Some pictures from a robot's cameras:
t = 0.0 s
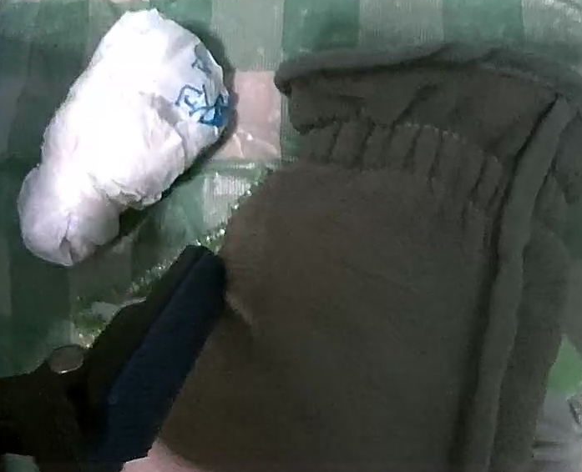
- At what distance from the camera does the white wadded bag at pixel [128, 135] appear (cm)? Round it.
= 16
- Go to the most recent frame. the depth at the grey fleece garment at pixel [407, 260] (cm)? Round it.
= 10
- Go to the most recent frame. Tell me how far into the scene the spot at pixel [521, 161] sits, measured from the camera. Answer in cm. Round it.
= 10
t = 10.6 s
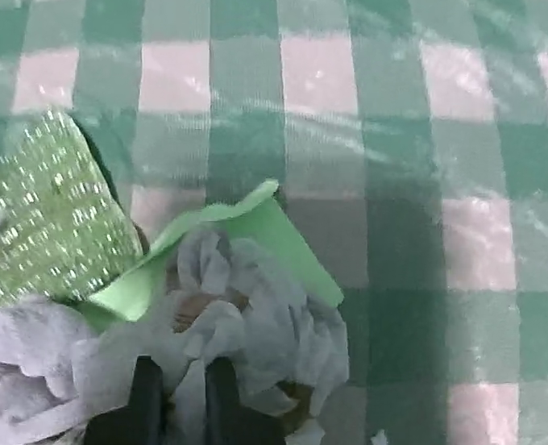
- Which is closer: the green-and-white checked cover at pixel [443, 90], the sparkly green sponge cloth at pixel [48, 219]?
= sparkly green sponge cloth
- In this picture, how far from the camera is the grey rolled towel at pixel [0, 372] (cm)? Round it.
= 12
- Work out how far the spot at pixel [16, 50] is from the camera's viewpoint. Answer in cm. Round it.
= 20
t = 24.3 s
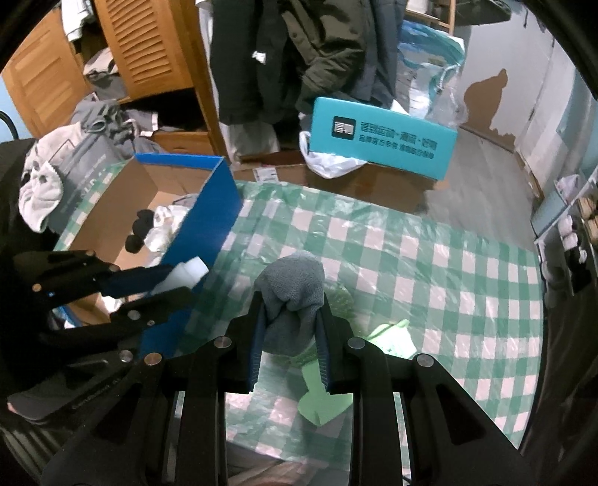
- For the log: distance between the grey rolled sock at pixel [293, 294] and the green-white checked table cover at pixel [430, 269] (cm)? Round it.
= 30
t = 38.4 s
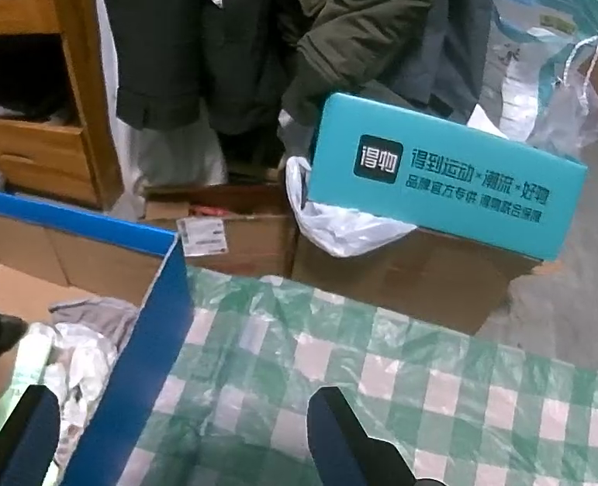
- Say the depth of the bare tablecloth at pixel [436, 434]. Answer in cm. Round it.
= 36
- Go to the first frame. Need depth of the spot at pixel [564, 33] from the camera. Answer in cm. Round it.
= 15
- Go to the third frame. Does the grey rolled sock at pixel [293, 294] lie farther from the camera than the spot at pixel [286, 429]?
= no
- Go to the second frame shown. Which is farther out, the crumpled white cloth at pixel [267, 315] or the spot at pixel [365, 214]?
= spot at pixel [365, 214]
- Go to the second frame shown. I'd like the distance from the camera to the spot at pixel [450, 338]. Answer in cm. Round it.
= 17
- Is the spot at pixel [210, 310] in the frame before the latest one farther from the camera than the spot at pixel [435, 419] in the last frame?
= no
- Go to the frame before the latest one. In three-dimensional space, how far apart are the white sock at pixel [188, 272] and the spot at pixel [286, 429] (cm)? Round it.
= 22
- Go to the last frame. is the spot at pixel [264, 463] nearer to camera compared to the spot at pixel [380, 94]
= yes
